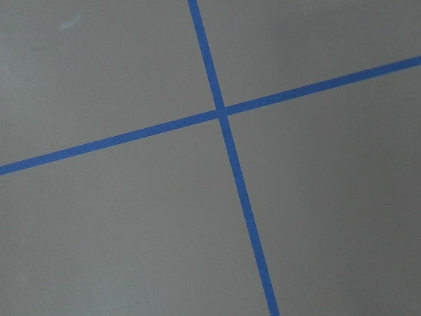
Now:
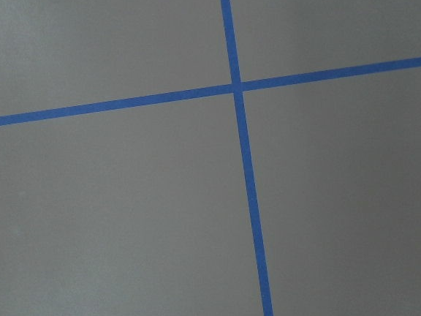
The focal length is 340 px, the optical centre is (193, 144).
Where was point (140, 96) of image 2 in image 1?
[129, 131]
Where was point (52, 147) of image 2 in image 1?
[49, 191]
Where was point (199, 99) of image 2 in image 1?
[186, 128]
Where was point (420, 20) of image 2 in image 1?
[391, 26]
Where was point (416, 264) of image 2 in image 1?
[419, 264]
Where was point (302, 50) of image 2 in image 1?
[280, 68]
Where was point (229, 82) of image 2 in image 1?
[214, 108]
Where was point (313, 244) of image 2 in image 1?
[315, 257]
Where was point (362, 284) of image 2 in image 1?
[368, 291]
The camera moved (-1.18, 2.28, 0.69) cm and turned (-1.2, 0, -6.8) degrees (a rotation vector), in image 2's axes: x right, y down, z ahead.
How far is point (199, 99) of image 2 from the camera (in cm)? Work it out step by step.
In image 1: (186, 128)
Lens distortion: small
Without the rotation = (186, 128) rotated by (1.2, 0, 6.8) degrees = (188, 120)
Disparity in y = 120 - 99 = 21 px
Pixels from centre = 120 - 144 = -24 px
Depth = (focal length * move down - pixels from centre * move ahead) / disparity = (340 * 2.28 - (-24) * 0.69) / 21 = (775.2 - (-16.56)) / 21 = 791.76 / 21 = 37.7 cm
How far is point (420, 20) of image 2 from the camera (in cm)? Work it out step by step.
In image 1: (391, 26)
Lens distortion: small
Without the rotation = (391, 26) rotated by (1.2, 0, 6.8) degrees = (405, 43)
Disparity in y = 43 - 20 = 23 px
Pixels from centre = 43 - 144 = -101 px
Depth = (focal length * move down - pixels from centre * move ahead) / disparity = (340 * 2.28 - (-101) * 0.69) / 23 = (775.2 - (-69.69)) / 23 = 844.89 / 23 = 36.7 cm
